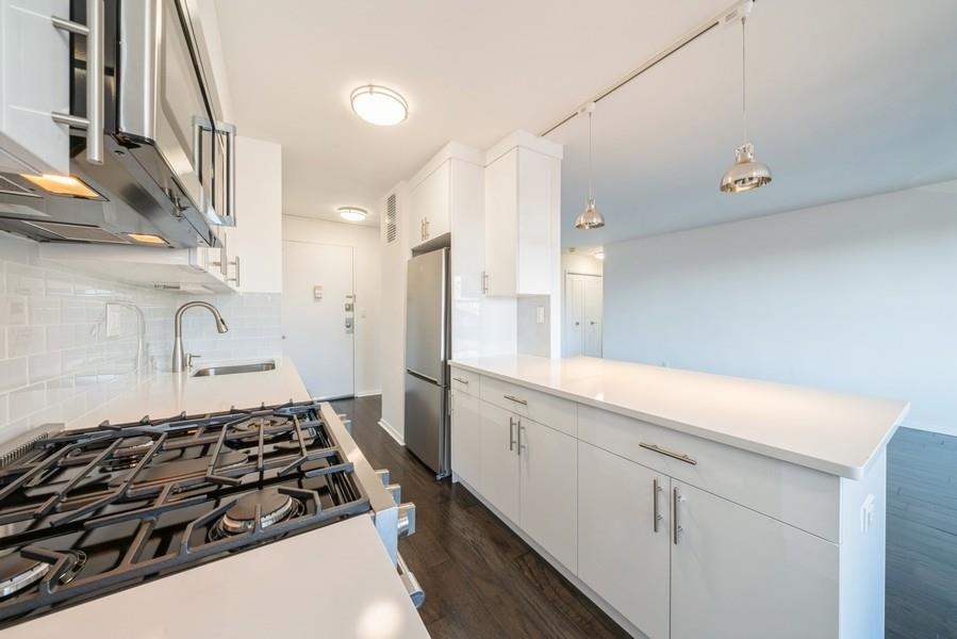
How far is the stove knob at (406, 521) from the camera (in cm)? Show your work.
Edge pixels: (407, 502), (406, 536)
Real span ~ 6.6 cm
Span in pixels = sqrt((407 - 406)**2 + (536 - 502)**2) = 34 px
Focal length ~ 320 px
Depth = focal length * real span / span in pixels = 320 * 6.6 / 34 = 62.1 cm
